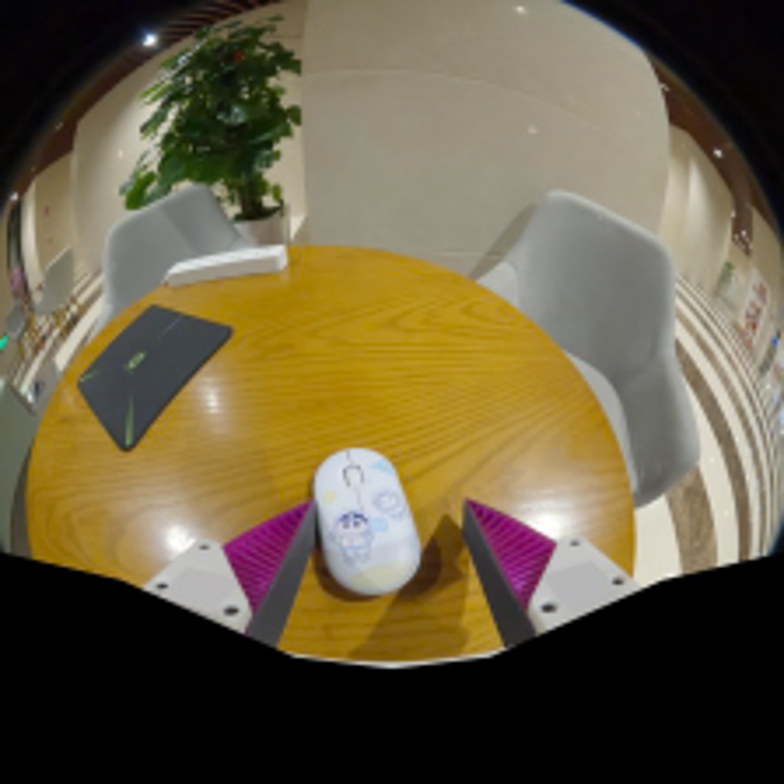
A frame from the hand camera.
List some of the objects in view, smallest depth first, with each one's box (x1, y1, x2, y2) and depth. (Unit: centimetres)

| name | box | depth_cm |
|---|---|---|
| white rectangular box | [164, 245, 287, 287] | 41.2 |
| gray chair | [476, 192, 700, 508] | 71.6 |

